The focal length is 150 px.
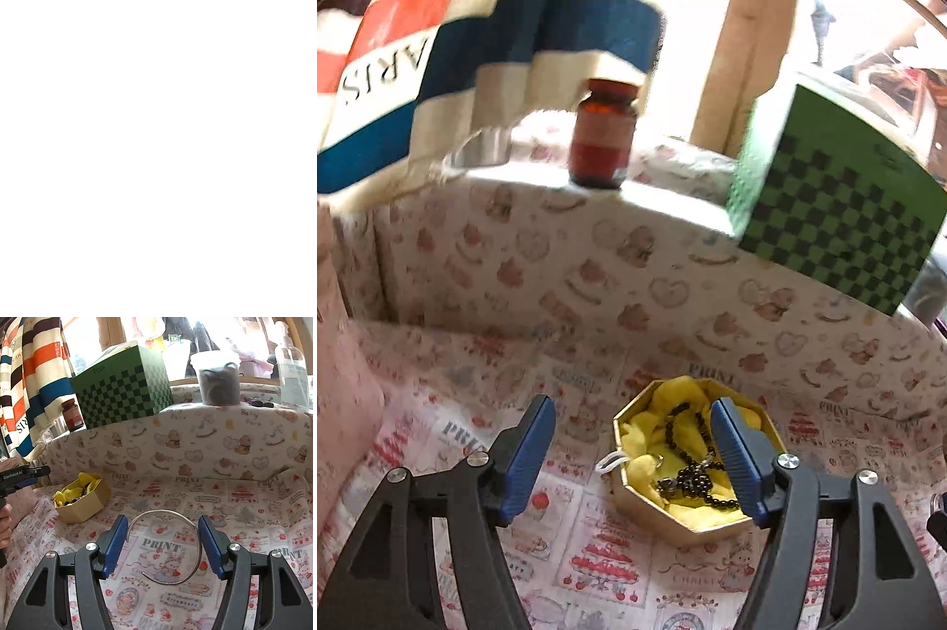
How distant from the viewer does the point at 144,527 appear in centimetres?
21.5

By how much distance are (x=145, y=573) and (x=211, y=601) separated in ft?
0.28

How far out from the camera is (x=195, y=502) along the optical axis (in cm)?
23.6

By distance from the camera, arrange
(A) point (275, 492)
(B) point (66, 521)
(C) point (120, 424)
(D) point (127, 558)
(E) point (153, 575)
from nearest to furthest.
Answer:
(E) point (153, 575)
(D) point (127, 558)
(A) point (275, 492)
(B) point (66, 521)
(C) point (120, 424)

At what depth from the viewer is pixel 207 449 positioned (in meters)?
0.26

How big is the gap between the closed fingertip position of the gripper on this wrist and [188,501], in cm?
12.4

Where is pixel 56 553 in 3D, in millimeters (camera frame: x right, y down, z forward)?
(-60, 46, 63)

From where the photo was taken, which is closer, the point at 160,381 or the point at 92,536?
the point at 92,536

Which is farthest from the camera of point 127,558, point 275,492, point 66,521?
point 66,521

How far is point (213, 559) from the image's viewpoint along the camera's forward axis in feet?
0.23

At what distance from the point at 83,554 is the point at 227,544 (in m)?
0.08

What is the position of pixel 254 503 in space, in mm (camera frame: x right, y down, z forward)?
(161, 48, 201)

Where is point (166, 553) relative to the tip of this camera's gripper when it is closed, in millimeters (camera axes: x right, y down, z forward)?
(5, 59, 39)

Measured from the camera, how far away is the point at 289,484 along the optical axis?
19.1 cm

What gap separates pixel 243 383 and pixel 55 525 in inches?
20.69

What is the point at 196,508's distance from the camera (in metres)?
0.23

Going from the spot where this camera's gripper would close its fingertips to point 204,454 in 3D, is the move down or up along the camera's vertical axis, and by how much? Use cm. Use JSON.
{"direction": "up", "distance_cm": 7.8}

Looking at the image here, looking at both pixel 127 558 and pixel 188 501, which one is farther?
pixel 188 501

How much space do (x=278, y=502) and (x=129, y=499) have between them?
0.918 ft

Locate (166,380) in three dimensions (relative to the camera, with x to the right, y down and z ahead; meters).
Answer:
(0.021, -0.215, 0.292)

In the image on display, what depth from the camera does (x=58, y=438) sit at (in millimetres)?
415

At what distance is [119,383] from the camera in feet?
0.73

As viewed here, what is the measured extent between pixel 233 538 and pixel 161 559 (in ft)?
0.32

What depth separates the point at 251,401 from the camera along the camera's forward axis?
211 millimetres

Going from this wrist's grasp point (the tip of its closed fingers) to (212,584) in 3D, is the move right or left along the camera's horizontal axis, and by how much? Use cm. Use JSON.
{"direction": "right", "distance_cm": 5.2}

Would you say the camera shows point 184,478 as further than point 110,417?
Yes

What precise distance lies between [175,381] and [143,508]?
0.34m
